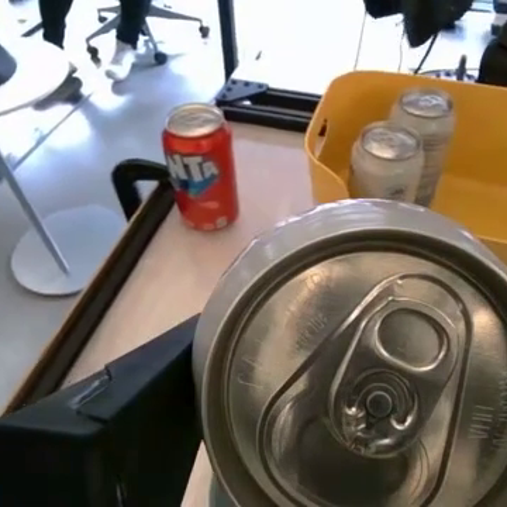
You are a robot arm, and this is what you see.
Which is nearer the left edge of the frame, the silver can seen at column 375, row 368 or the red can seen at column 197, row 138? Answer: the red can
After a 90-degree clockwise rotation of the image, is the silver can seen at column 375, row 368 positioned below or above the red can seen at column 197, row 138? Answer: below
